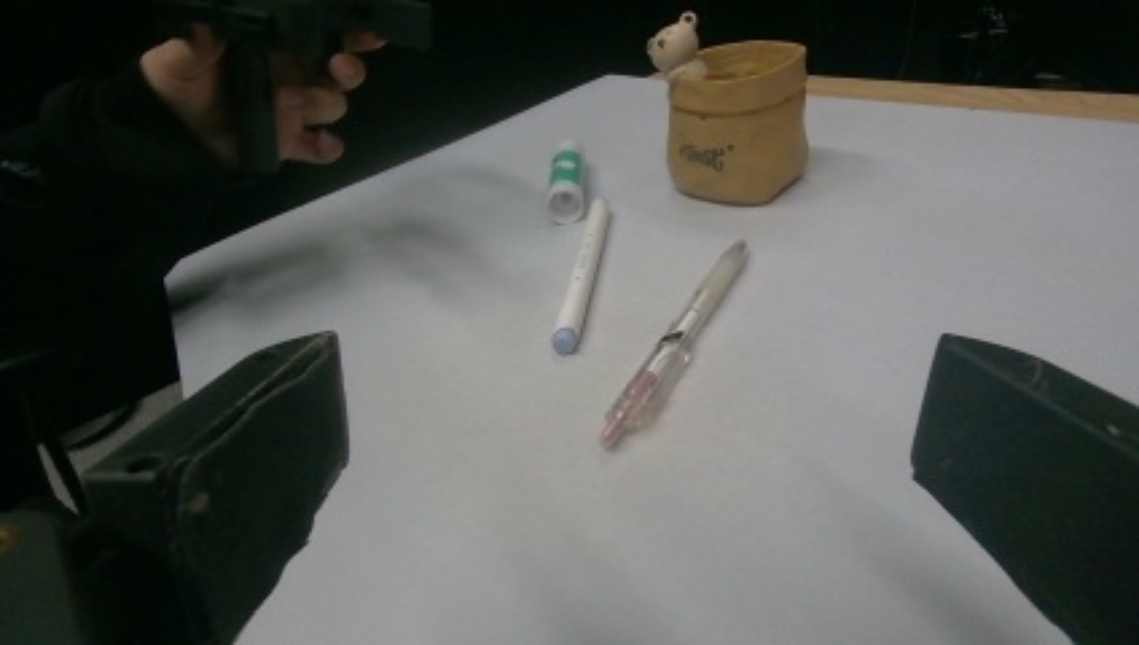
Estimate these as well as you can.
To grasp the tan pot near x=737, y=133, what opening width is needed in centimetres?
7.4 cm.

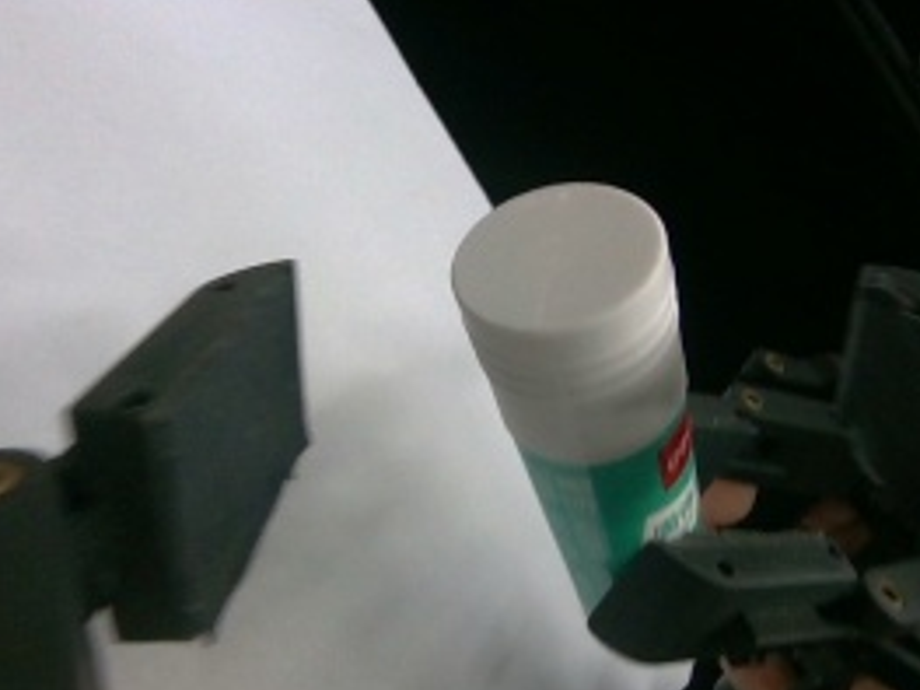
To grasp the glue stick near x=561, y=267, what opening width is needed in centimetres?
2.3 cm.

